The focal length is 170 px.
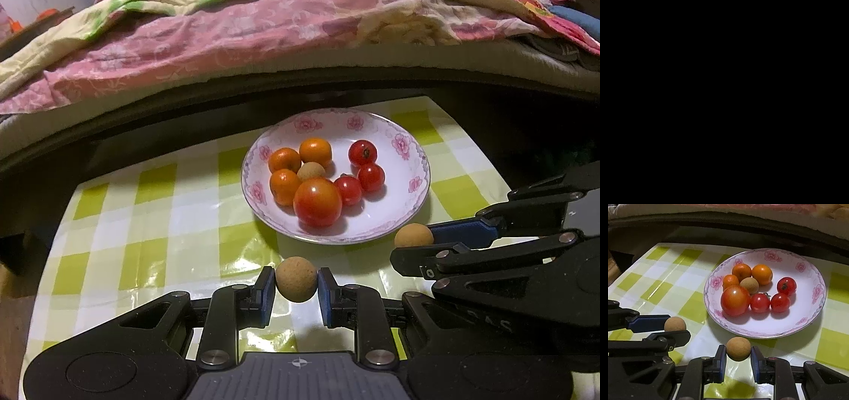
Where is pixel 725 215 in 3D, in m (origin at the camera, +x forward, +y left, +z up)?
(0.348, 0.008, 0.188)

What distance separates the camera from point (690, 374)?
0.263 ft

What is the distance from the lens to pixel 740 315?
0.847 ft

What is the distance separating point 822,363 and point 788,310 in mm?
93

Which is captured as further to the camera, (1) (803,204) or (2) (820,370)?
(1) (803,204)

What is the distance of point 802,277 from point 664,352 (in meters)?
0.24

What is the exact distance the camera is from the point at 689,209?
0.37m

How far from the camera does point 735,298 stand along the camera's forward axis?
0.766 ft

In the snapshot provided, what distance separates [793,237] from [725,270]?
0.466 feet

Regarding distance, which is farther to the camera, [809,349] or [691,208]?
[691,208]

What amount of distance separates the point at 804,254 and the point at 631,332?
0.36m

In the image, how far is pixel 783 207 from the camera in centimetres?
24.2

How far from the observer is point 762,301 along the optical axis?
244mm

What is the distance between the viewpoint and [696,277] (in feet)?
1.15

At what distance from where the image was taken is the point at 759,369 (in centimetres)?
9.9

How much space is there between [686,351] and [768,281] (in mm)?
169

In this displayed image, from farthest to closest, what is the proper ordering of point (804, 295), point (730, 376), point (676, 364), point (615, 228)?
point (615, 228)
point (804, 295)
point (676, 364)
point (730, 376)

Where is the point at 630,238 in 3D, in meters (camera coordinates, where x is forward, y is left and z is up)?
(0.597, 0.403, 0.265)

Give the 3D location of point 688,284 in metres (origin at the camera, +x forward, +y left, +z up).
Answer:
(0.341, 0.079, 0.035)

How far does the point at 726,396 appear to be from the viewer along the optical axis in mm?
193

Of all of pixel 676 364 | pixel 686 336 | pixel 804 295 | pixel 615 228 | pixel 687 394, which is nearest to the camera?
pixel 687 394

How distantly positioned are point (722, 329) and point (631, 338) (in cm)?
17.1

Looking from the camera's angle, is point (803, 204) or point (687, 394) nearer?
point (687, 394)
